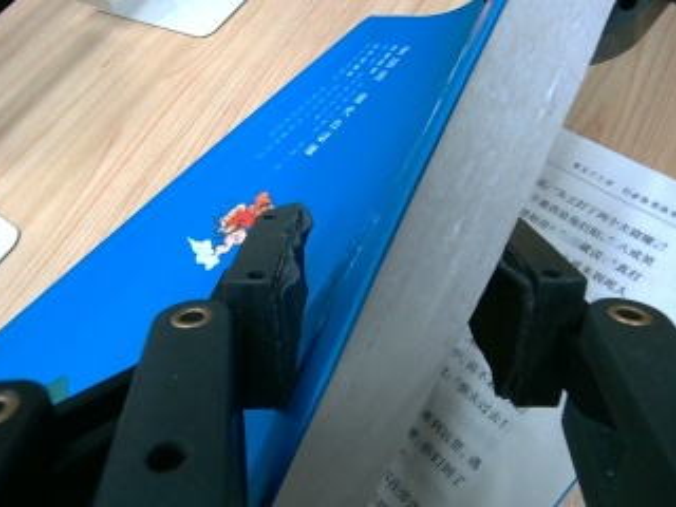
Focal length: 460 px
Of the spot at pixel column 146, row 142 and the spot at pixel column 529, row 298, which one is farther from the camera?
The spot at pixel column 146, row 142
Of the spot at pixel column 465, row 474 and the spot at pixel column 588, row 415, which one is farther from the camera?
The spot at pixel column 465, row 474
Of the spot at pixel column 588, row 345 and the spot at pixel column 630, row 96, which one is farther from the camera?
The spot at pixel column 630, row 96
